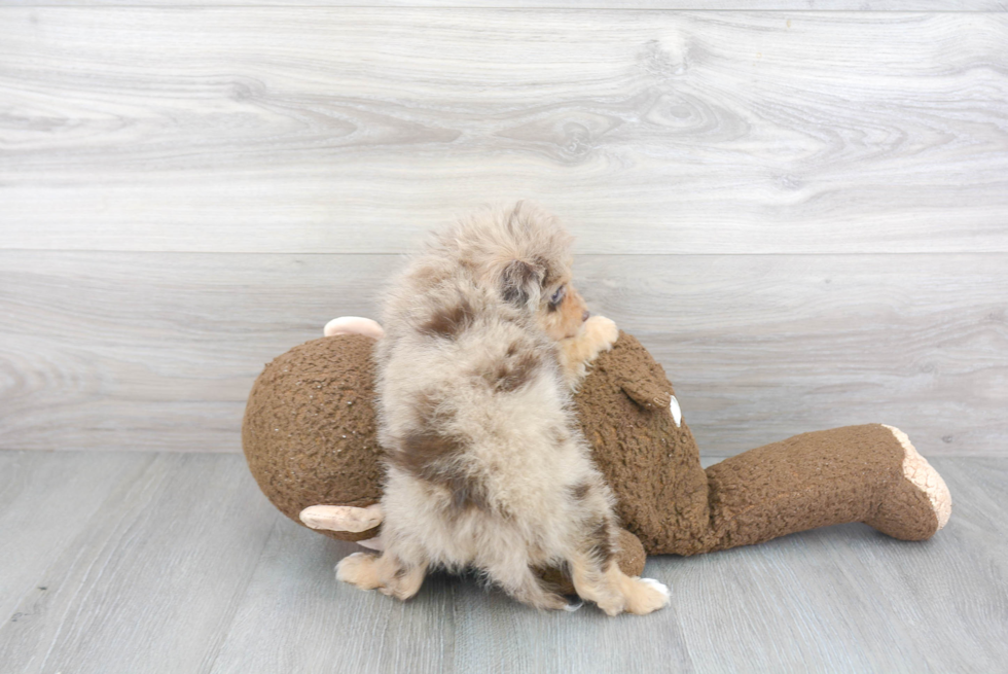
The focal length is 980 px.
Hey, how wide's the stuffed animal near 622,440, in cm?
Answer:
16.4 centimeters
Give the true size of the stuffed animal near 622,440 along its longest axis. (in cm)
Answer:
50.0 centimeters
